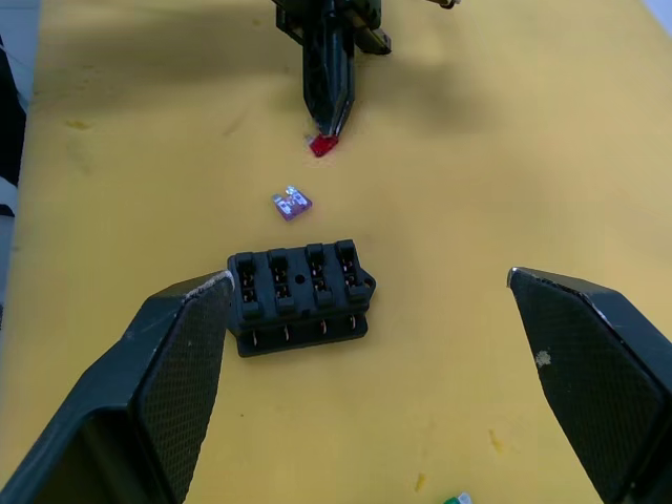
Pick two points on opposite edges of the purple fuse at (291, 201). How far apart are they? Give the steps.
Actual size ≈ 1.8 cm
Opposite edges: (278, 210), (303, 194)
Size in the image = √((303 - 278)² + (210 - 194)²) = 30 px
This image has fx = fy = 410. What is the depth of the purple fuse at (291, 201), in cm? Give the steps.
Distance from the camera = focal length × actual size / size in the image = 410 × 1.8 / 30 = 24.6 cm
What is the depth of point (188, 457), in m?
0.073
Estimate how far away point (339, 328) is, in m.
0.201
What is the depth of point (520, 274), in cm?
10.2
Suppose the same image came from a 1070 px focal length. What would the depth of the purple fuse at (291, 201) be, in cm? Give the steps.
Distance from the camera = focal length × actual size / size in the image = 1070 × 1.8 / 30 = 64.2 cm
